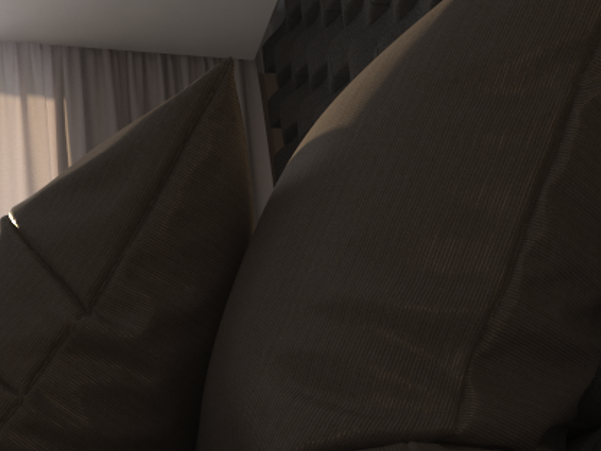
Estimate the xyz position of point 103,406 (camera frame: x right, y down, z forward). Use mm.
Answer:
(-167, 153, 1063)

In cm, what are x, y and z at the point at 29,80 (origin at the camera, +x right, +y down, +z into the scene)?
(-87, -47, 411)

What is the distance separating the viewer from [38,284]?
1.07 m

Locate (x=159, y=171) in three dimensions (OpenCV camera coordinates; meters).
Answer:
(-0.12, -0.05, 1.07)

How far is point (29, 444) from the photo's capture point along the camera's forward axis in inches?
40.9

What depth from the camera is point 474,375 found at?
2.91 ft

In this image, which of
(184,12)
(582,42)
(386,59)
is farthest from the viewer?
(184,12)

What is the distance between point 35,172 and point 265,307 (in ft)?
10.4

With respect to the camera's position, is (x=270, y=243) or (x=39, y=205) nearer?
(x=270, y=243)

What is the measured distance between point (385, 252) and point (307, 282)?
6cm

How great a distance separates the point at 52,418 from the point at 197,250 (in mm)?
186

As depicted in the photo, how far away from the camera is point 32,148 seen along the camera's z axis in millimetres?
4026

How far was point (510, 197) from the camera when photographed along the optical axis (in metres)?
0.92

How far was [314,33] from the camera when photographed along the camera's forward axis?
3.77 metres

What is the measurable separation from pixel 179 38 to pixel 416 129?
3.36 metres

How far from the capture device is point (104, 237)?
1067 mm

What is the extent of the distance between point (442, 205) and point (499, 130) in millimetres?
71

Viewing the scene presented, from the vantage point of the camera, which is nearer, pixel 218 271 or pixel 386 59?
pixel 386 59

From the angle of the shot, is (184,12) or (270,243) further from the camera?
(184,12)

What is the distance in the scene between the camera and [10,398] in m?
1.04

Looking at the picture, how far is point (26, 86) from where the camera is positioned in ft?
13.4

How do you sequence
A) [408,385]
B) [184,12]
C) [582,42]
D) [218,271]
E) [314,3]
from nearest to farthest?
[408,385] → [582,42] → [218,271] → [314,3] → [184,12]

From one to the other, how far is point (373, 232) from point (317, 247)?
0.05m
